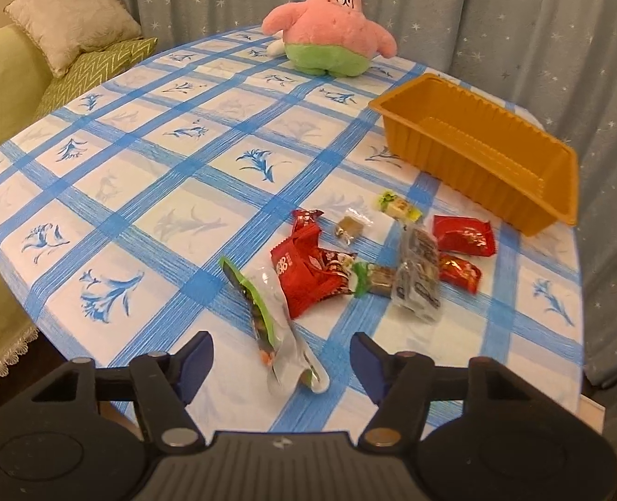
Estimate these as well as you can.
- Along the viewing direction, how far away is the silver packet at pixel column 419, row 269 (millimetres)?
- About 266 millimetres.
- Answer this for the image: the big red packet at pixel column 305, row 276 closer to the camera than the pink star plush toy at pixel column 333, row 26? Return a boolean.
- True
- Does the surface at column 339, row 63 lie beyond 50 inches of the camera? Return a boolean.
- False
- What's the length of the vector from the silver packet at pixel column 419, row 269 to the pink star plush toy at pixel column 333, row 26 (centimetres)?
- About 44.9 centimetres.
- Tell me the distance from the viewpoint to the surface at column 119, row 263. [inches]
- About 10.6 inches.
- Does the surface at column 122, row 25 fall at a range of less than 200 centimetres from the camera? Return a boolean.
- True
